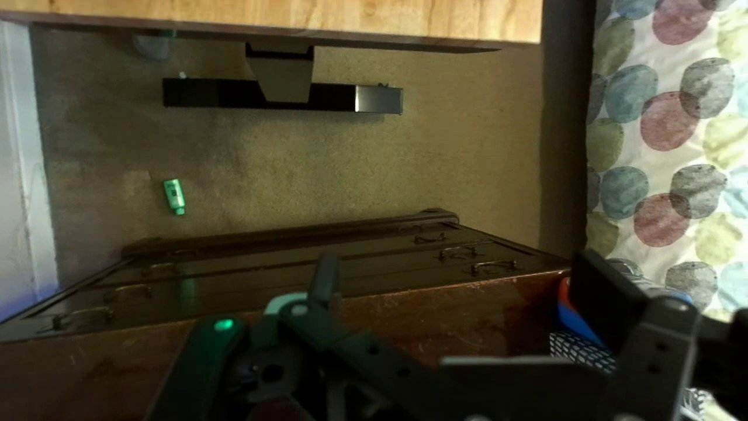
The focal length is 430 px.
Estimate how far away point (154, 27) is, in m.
0.45
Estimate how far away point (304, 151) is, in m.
1.24
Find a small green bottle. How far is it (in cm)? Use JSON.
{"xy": [175, 197], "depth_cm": 118.4}
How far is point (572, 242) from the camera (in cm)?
138.6
